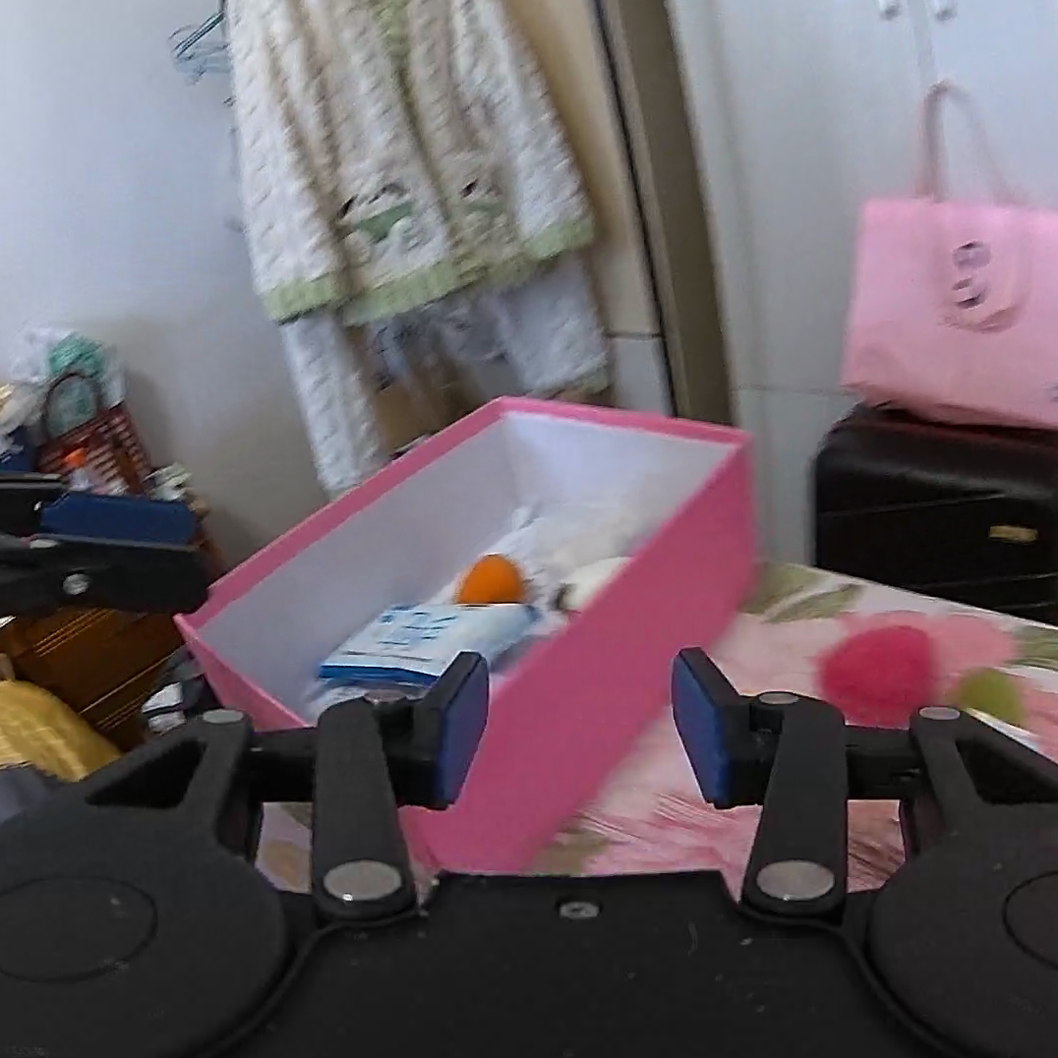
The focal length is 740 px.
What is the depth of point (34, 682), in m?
0.971
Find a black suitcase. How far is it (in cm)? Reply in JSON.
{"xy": [950, 516], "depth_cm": 79.0}
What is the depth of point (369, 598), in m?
0.471
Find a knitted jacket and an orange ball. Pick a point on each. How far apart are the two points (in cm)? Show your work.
Knitted jacket: pixel (389, 131), depth ≈ 95.1 cm
Orange ball: pixel (493, 580), depth ≈ 47.2 cm
Difference in the image plane ≈ 63.4 cm
Depth difference = 95.1 - 47.2 = 47.9 cm
Straight-line distance = √(difference in the image plane² + depth difference²) = √(63.4² + 47.9²) = 79.5 cm
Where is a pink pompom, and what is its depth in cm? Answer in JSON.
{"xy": [876, 664], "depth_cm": 34.3}
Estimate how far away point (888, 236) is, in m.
0.816
